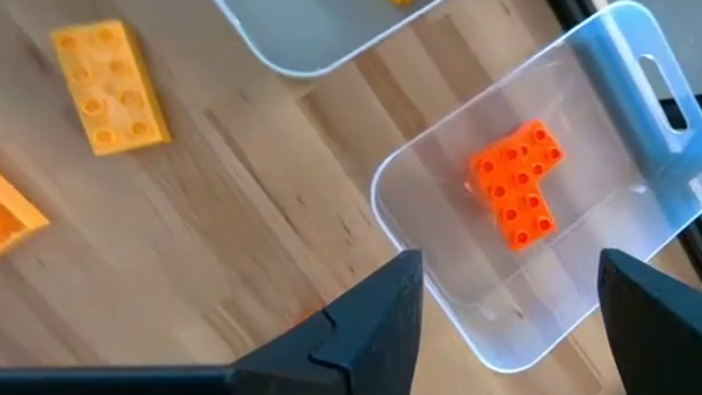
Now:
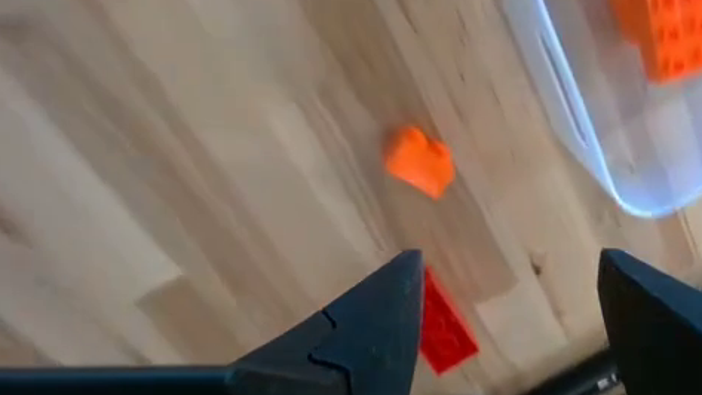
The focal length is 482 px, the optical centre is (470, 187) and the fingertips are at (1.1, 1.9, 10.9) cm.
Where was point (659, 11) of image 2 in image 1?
[495, 198]
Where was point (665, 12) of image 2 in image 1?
[500, 198]
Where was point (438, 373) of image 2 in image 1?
out of view
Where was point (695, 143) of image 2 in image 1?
[571, 281]
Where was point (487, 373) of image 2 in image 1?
out of view
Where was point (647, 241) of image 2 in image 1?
[552, 377]
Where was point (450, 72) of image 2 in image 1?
[340, 267]
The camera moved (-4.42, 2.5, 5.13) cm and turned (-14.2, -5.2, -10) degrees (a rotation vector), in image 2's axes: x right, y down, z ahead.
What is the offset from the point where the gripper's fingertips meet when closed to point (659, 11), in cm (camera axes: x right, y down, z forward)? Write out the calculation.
In image 1: (495, 198)
Lens distortion: small
Without the rotation = (495, 198) rotated by (14.2, 5.2, 10) degrees = (549, 85)
Parallax in x = 549 - 659 = -110 px
Pixels from centre = 549 - 470 = 79 px
Depth = (focal length · move right - pixels from centre · move ahead) / parallax = (482 · (-4.42) - 79 · 5.13) / (-110) = (-2130.44 - 405.27) / (-110) = -2535.71 / (-110) = 23.1 cm
Right of the camera = (x - centre x) · depth / focal length = (659 - 470) · 23.1 / 482 = 9.1 cm
Down from the camera = (y - centre y) · depth / focal length = (11 - 187) · 23.1 / 482 = -8.4 cm
From the fingertips = (right, down, depth) - fingertips = (9.1, -8.4, 23.1) - (1.1, 1.9, 10.9) = (8.0, -10.3, 12.2) cm
Between the fingers? no
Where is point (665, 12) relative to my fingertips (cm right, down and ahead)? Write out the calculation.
In image 1: (500, 198)
Lens distortion: small
Without the rotation = (500, 198) rotated by (14.2, 5.2, 10) degrees = (554, 86)
Parallax in x = 554 - 665 = -111 px
Pixels from centre = 554 - 470 = 84 px
Depth = (focal length · move right - pixels from centre · move ahead) / parallax = (482 · (-4.42) - 84 · 5.13) / (-111) = (-2130.44 - 430.92) / (-111) = -2561.36 / (-111) = 23.1 cm
Right of the camera = (x - centre x) · depth / focal length = (665 - 470) · 23.1 / 482 = 9.3 cm
Down from the camera = (y - centre y) · depth / focal length = (12 - 187) · 23.1 / 482 = -8.4 cm
From the fingertips = (right, down, depth) - fingertips = (9.3, -8.4, 23.1) - (1.1, 1.9, 10.9) = (8.2, -10.3, 12.2) cm
Between the fingers? no
